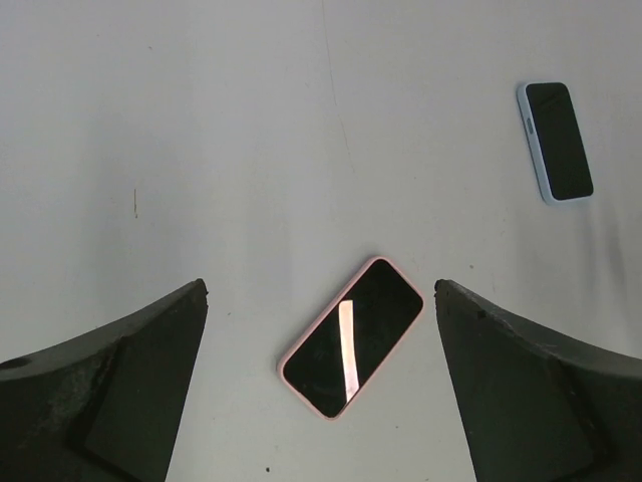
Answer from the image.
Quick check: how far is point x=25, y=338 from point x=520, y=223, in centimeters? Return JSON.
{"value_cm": 49.2}
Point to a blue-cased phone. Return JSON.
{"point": [557, 141]}
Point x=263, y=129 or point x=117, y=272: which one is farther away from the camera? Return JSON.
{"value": "point x=263, y=129"}
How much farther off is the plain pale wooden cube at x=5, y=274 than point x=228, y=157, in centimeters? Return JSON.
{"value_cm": null}
